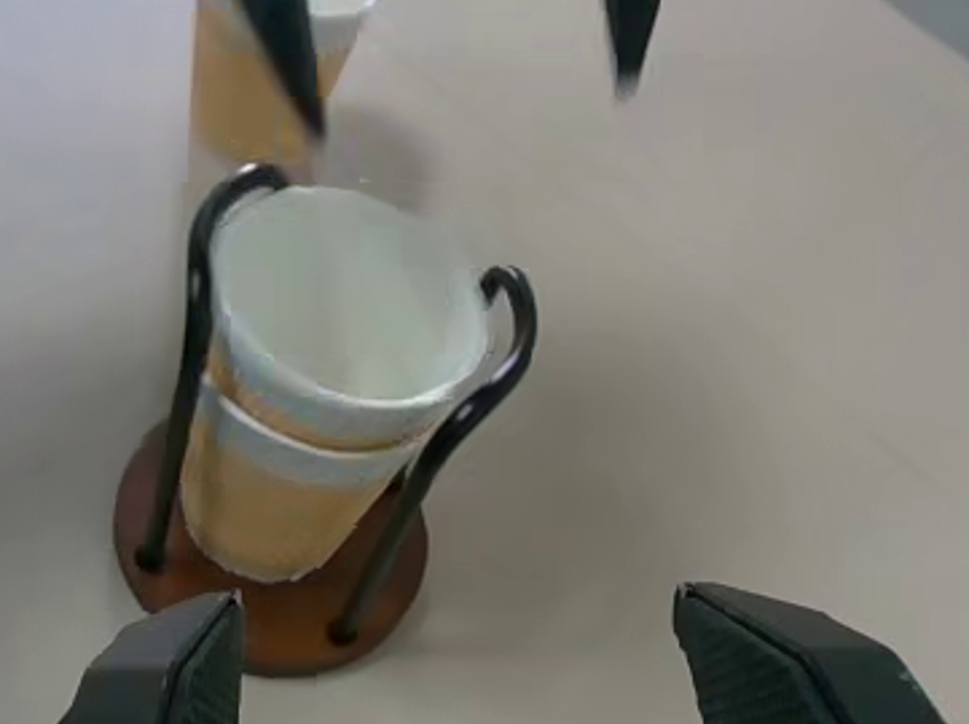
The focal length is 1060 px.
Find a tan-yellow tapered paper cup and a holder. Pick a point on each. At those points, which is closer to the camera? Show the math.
Tan-yellow tapered paper cup: pixel (272, 502), depth ≈ 29.2 cm
Holder: pixel (315, 623), depth ≈ 33.8 cm
Comparison: 29.2 < 33.8
Closer: tan-yellow tapered paper cup
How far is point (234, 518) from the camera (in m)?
0.31
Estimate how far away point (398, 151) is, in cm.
48.3
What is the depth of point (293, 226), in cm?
26.8
